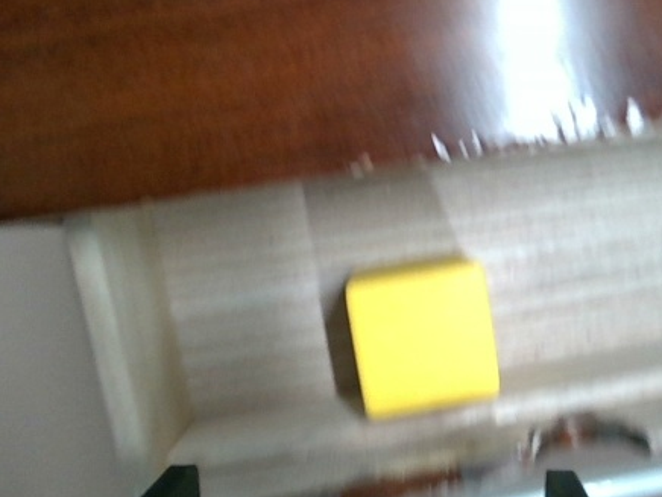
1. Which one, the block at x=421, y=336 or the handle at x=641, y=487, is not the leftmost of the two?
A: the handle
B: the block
A
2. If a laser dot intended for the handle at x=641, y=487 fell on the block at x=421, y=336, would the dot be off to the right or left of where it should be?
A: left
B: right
A
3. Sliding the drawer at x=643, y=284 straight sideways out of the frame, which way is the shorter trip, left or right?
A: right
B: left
A
